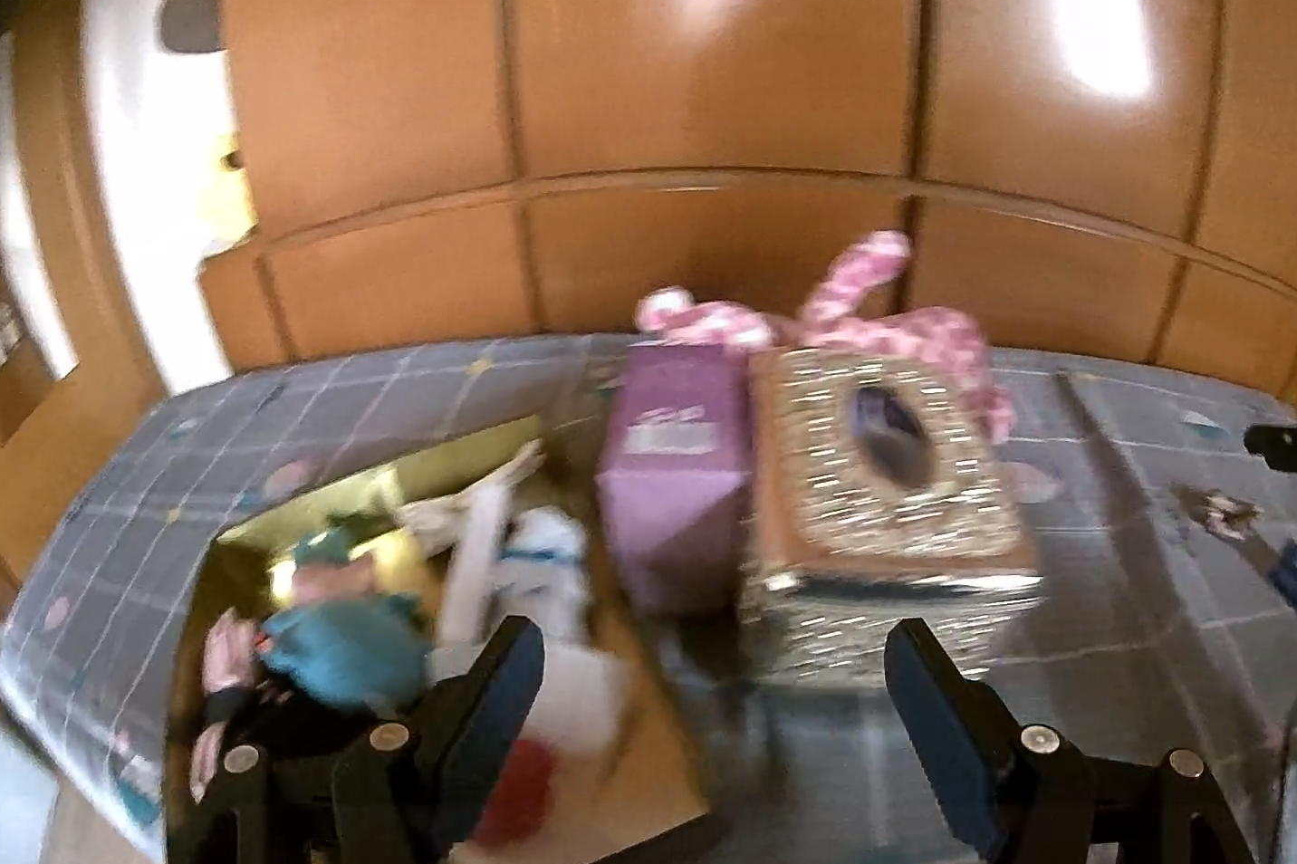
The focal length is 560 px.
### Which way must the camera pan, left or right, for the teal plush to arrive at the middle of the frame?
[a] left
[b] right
[a]

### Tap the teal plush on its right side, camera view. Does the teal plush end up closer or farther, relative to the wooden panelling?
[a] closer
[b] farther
[b]

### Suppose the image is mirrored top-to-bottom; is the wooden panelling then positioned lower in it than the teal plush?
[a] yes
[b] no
[a]

